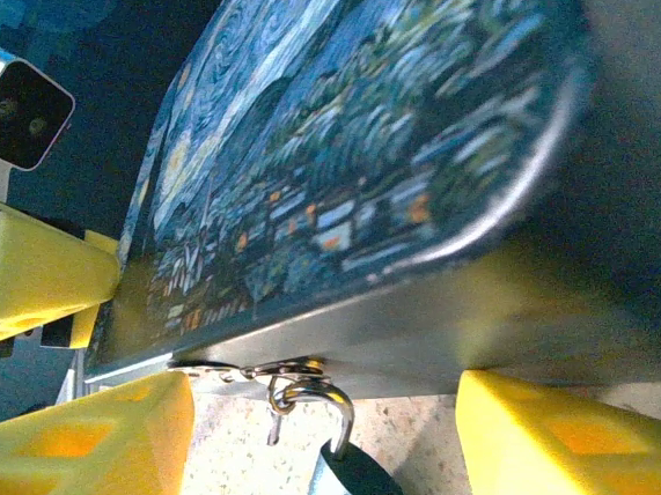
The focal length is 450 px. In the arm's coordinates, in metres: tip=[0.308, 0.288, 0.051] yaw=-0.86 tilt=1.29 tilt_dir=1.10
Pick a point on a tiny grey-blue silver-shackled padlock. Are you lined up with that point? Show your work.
Tiny grey-blue silver-shackled padlock: pixel (345, 474)
Where the gripper would land if lowered straight down: (324, 393)
Gap right in the picture ≈ -0.021 m, after correcting for the viewing angle (in raw pixels, the point is right of the landing spot)
Gap up in the picture ≈ -0.011 m
Picture right, in the arm's axes = (cos(yaw), sin(yaw)) = (cos(-0.86), sin(-0.86)) = (0.652, -0.758)
Picture up, in the arm's axes = (-sin(yaw), cos(yaw)) = (0.758, 0.652)
Move = gap right × picture right + gap up × picture up = -0.021 × (0.652, -0.758) + (-0.011) × (0.758, 0.652) = (-0.022, 0.009) m
Goal = tip + move = (0.308, 0.288) + (-0.022, 0.009) = (0.286, 0.297) m
Length of the move = √((-0.022)² + 0.009²) = 0.024 m
Lined up (within 0.02 m)? 0.024 ≥ 0.02, so no
